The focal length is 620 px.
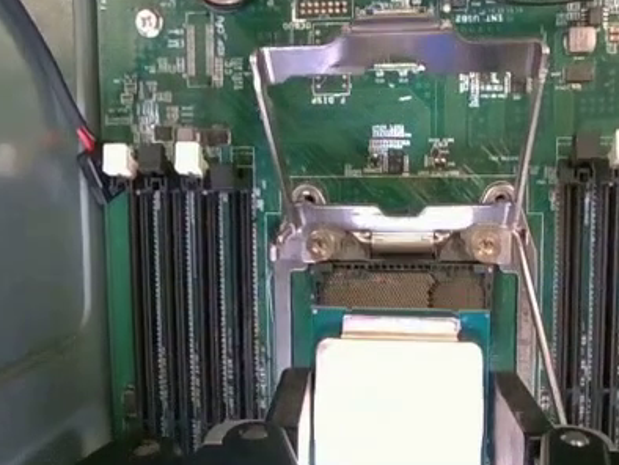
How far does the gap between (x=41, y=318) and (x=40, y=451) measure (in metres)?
0.04

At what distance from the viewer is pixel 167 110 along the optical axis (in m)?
0.19

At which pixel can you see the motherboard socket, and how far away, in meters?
[399,288], 0.176 meters

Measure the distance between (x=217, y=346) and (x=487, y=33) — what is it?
4.74 inches

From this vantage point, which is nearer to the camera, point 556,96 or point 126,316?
point 556,96

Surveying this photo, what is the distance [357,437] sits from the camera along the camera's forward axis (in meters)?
0.14

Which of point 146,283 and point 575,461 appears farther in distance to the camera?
point 146,283

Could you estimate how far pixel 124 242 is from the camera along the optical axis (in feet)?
0.63

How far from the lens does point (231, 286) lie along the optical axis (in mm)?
189

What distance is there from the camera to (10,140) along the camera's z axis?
155 millimetres

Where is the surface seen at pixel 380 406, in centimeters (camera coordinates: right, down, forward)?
(1.6, 4.0, 14.1)

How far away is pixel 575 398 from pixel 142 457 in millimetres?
127

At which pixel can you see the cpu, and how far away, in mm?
[399,428], 140 mm

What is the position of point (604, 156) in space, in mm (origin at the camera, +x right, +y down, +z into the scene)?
(75, -19, 152)

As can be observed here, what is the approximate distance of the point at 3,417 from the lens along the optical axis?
155 mm

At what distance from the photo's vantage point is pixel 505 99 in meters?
0.17

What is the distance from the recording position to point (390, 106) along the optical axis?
0.18m

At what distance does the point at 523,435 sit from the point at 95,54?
159 mm

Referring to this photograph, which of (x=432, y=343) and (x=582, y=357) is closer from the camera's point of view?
(x=432, y=343)
